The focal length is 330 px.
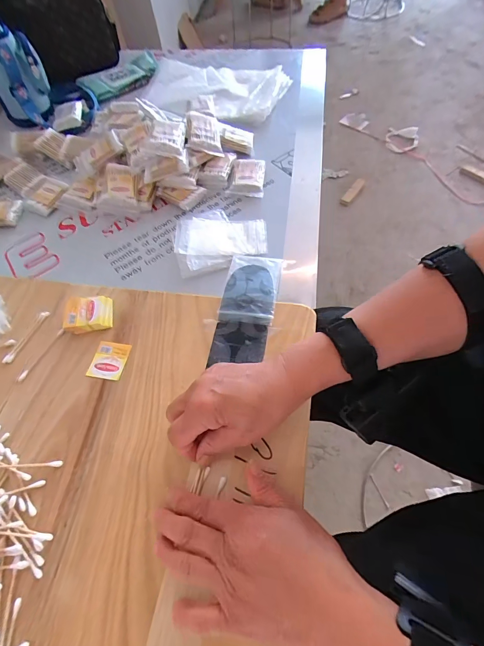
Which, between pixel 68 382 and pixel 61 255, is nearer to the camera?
pixel 68 382

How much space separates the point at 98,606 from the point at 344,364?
0.889 ft

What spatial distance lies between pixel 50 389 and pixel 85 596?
19.4 centimetres

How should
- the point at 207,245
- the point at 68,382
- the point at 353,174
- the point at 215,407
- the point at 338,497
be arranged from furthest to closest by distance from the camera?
1. the point at 353,174
2. the point at 338,497
3. the point at 207,245
4. the point at 68,382
5. the point at 215,407

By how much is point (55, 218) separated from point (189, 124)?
0.285m

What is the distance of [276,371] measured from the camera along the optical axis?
27.4 cm

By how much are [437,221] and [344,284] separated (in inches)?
15.36

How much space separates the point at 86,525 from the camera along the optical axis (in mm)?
287

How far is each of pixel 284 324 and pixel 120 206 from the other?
0.358 metres

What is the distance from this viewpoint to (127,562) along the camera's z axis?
0.273m

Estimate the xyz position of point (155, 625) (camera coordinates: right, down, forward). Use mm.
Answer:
(-65, 229, 249)

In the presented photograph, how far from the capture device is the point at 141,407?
341 mm

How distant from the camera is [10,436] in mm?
332

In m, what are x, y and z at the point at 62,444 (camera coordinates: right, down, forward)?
(-0.178, 0.121, 0.326)

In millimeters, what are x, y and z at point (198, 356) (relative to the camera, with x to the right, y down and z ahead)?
(-48, 37, 364)

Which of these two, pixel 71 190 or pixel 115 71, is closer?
pixel 71 190

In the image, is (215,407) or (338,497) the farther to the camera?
(338,497)

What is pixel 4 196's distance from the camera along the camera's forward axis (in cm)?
60.4

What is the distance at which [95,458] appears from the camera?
0.317 m

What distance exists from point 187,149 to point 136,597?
0.584 m

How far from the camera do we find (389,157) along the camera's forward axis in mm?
1335

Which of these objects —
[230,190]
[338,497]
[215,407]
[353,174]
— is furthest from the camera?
[353,174]

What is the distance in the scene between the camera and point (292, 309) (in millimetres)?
386
